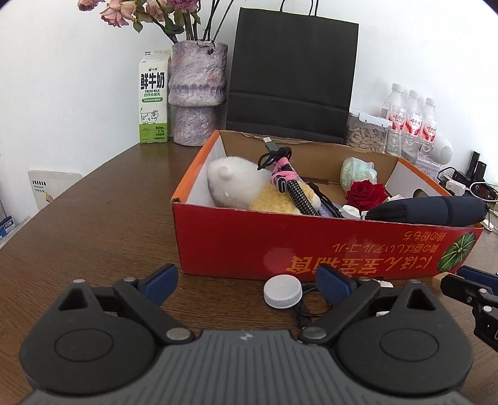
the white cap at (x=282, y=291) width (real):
3.0 centimetres.
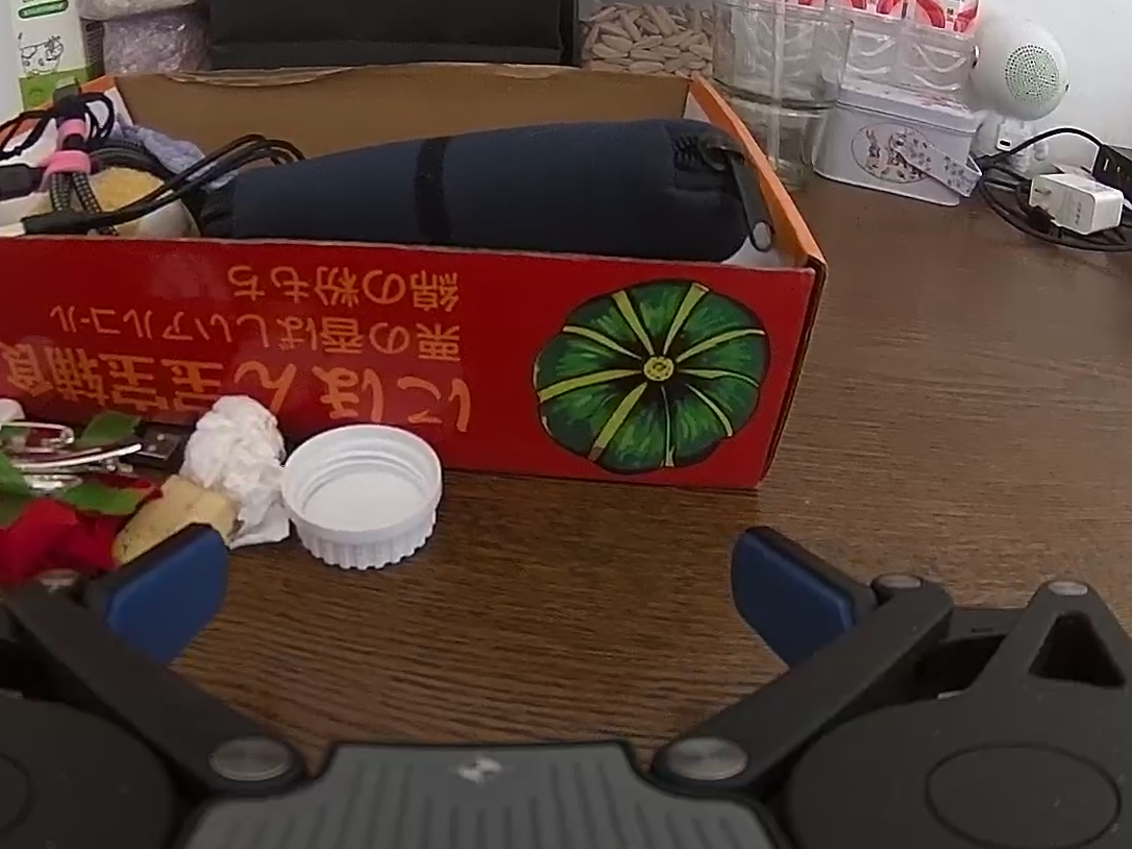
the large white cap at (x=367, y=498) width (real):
4.0 centimetres.
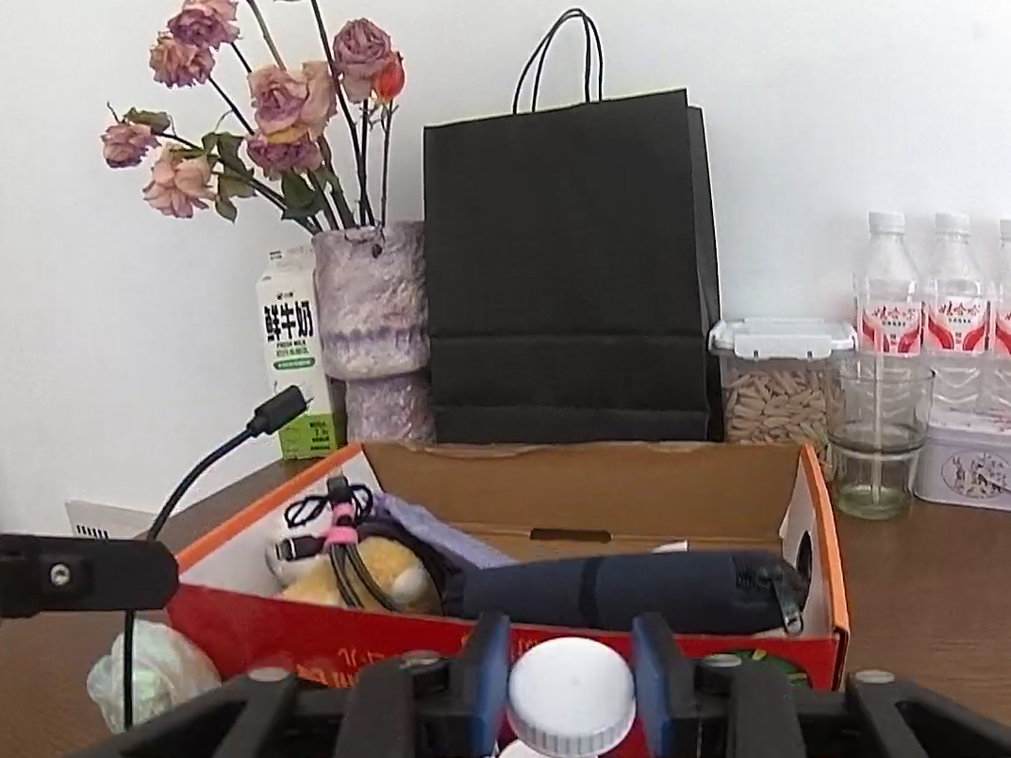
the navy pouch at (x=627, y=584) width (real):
2.8 centimetres.
